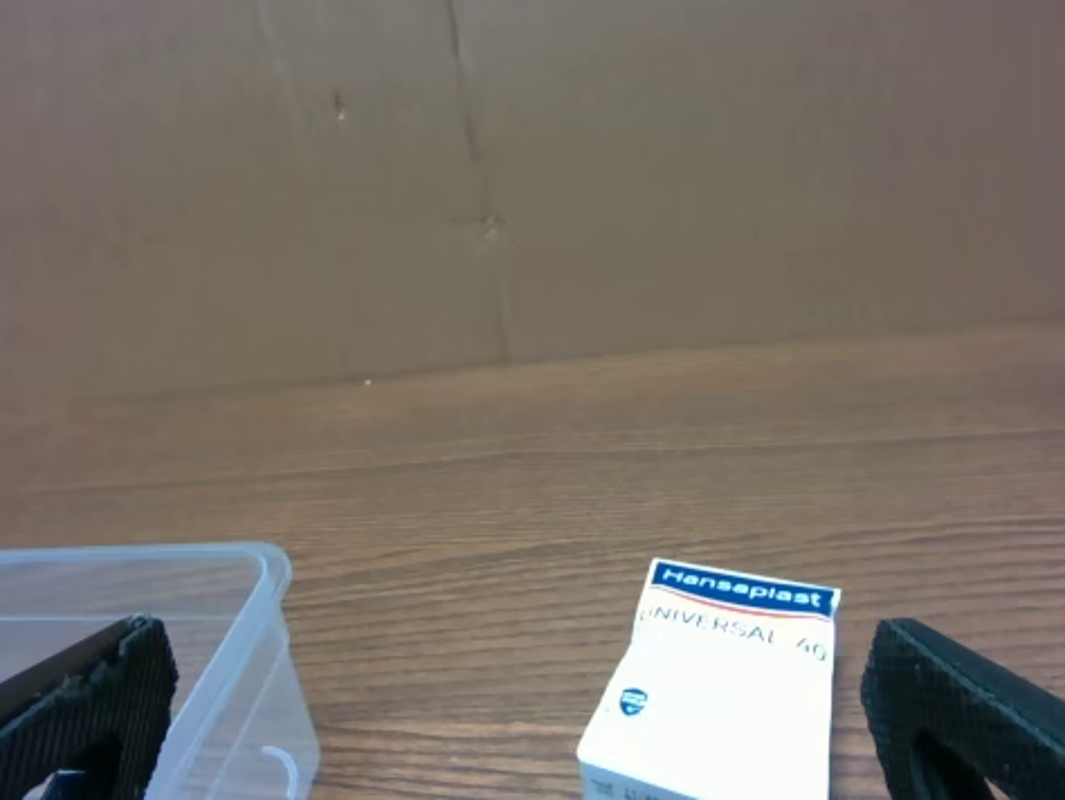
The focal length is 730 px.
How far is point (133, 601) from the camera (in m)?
0.296
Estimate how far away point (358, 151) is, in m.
0.578
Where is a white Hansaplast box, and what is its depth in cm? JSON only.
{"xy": [706, 729], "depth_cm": 24.5}
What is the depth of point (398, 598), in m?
0.386
